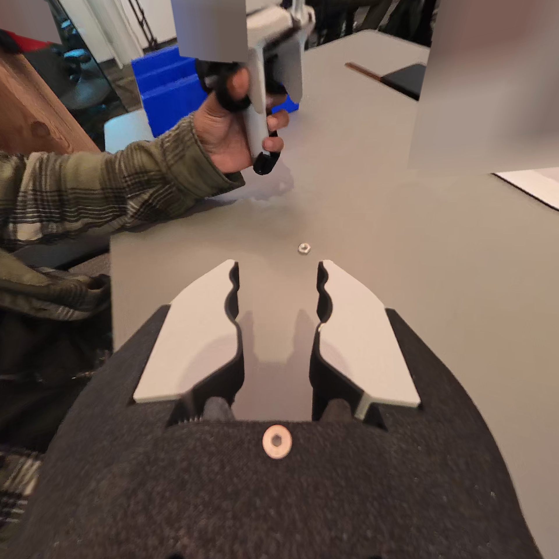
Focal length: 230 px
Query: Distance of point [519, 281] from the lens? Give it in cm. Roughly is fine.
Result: 24 cm.
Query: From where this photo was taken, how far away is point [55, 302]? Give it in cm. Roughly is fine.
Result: 31 cm.
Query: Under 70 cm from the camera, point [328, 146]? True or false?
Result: True.
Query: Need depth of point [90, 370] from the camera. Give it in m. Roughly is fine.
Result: 0.29 m.
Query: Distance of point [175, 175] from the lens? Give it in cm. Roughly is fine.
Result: 29 cm.
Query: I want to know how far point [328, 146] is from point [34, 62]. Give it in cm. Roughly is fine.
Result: 252 cm.
